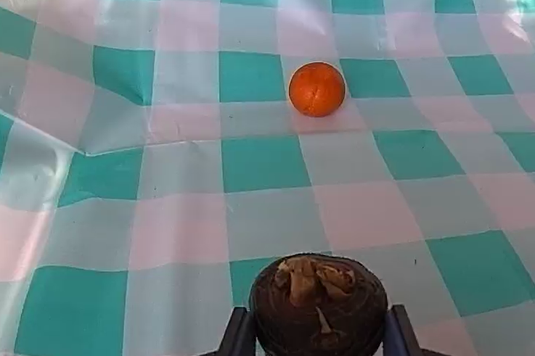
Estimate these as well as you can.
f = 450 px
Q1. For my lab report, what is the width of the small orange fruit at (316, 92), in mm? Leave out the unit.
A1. 43

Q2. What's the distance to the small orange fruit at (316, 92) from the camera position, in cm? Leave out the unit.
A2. 33.0

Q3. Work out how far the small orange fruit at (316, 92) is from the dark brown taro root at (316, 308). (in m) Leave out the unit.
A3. 0.245

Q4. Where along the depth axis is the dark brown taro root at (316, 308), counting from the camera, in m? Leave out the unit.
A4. 0.114

